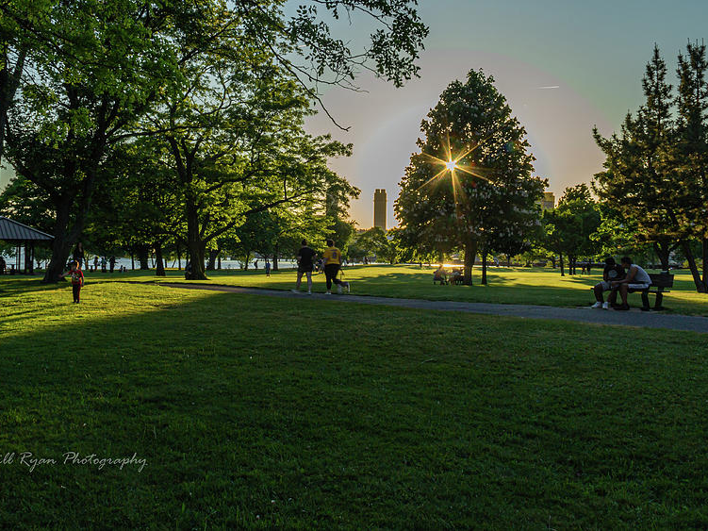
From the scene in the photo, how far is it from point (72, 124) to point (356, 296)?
10.9 metres

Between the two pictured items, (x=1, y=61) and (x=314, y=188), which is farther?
(x=314, y=188)

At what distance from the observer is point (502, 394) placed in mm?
5163

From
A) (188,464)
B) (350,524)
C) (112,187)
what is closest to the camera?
(350,524)

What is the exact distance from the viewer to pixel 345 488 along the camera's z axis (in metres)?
3.19

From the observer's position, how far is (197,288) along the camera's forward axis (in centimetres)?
2094

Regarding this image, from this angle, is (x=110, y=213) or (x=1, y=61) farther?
(x=110, y=213)

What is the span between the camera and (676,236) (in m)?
25.6

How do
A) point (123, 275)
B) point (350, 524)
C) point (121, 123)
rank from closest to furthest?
point (350, 524) → point (121, 123) → point (123, 275)

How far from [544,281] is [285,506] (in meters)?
38.6

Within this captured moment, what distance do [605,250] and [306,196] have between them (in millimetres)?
32261

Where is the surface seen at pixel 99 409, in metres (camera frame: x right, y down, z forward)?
(-2.60, 1.47, 4.39)

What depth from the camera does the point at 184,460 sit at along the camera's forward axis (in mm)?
3477

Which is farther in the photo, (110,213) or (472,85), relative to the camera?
(472,85)

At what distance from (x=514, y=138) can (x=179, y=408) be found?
102ft

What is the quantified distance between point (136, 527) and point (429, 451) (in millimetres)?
2283

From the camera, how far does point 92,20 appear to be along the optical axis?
26.1 feet

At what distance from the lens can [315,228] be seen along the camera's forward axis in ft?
148

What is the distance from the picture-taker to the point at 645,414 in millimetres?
4672

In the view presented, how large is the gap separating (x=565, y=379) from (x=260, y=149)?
25.2m

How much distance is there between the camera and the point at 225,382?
209 inches

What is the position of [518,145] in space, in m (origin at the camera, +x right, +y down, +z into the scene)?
(11.41, -8.35, 30.81)

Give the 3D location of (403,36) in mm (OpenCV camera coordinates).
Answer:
(845, -3904, 7475)
